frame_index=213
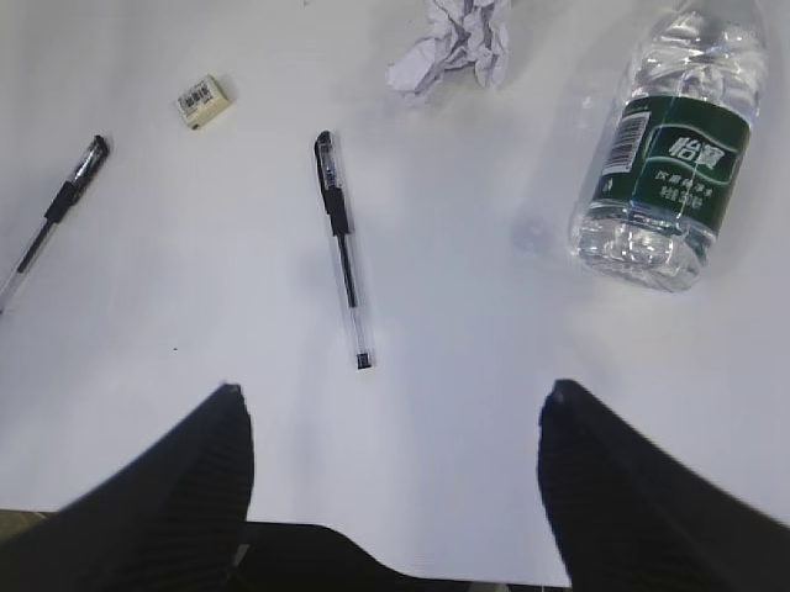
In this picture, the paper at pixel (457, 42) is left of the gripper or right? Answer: right
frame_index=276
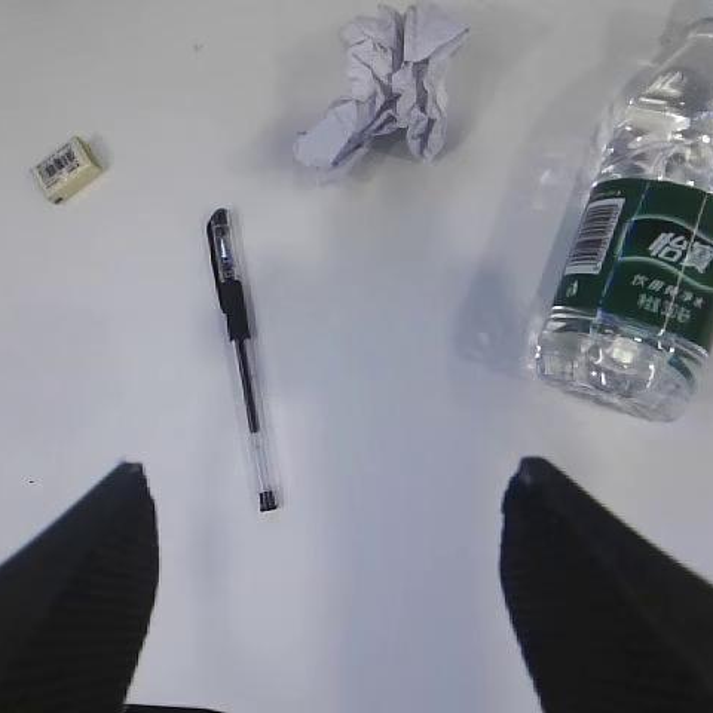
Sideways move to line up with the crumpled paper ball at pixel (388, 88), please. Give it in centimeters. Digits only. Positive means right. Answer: 3.3
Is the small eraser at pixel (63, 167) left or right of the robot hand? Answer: left
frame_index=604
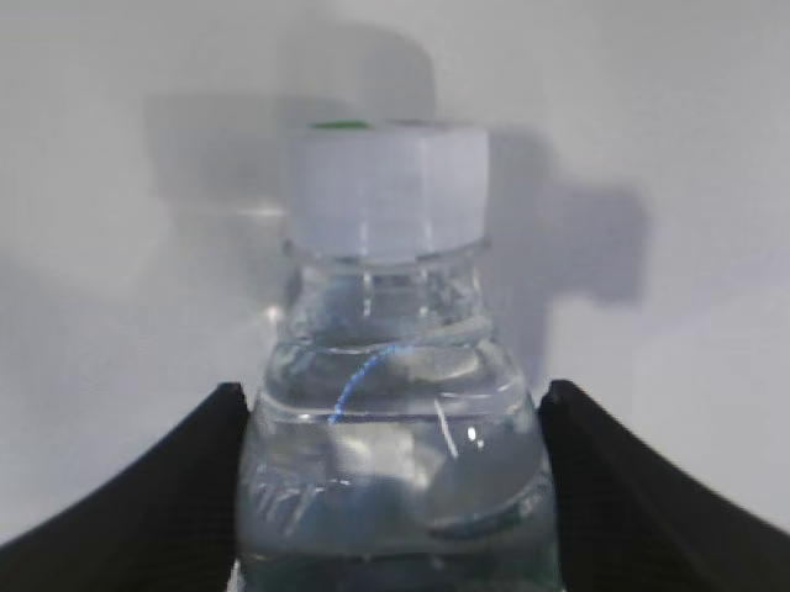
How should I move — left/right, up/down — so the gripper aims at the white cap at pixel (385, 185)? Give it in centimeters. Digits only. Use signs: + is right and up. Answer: [-0.1, 4.1]
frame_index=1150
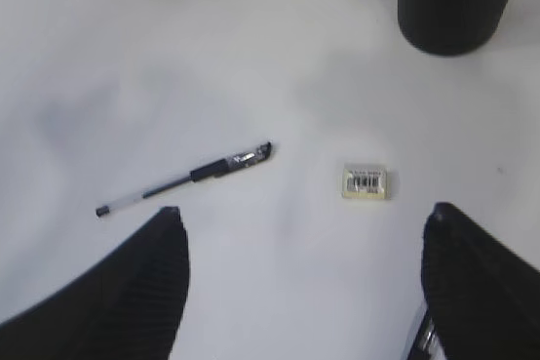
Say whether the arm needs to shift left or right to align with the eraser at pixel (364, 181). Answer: right
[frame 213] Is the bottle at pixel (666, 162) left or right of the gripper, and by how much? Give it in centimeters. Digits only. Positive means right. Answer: 12.9
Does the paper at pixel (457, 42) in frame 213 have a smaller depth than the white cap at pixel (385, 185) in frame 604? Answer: No
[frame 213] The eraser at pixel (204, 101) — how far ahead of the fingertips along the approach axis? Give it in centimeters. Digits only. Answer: 32.1
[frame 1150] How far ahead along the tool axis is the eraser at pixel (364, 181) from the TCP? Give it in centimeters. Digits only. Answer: 20.1
